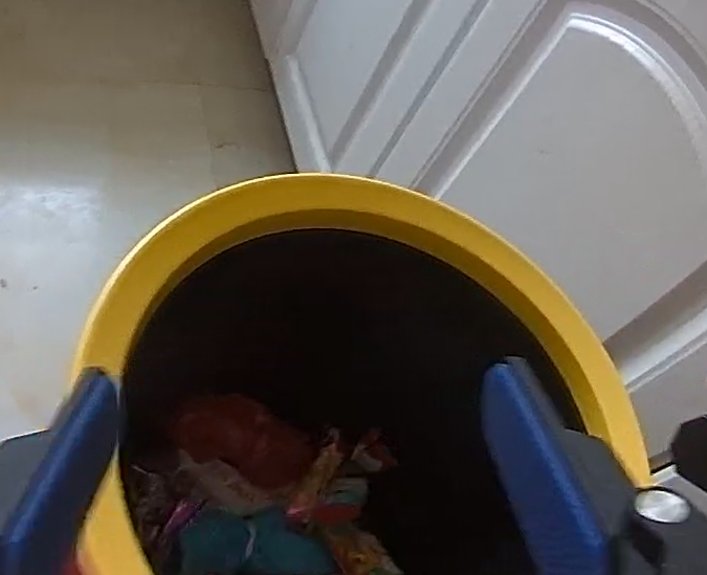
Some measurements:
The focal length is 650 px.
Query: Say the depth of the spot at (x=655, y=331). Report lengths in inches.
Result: 14.9 in
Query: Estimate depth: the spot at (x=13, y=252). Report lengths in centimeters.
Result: 75.8 cm
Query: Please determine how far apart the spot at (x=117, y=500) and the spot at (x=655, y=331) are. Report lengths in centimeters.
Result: 32.8 cm
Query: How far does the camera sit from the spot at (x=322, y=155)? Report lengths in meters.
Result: 0.821 m
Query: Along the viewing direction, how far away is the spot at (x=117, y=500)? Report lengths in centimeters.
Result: 19.2 cm
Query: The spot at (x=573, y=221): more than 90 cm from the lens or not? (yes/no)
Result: no
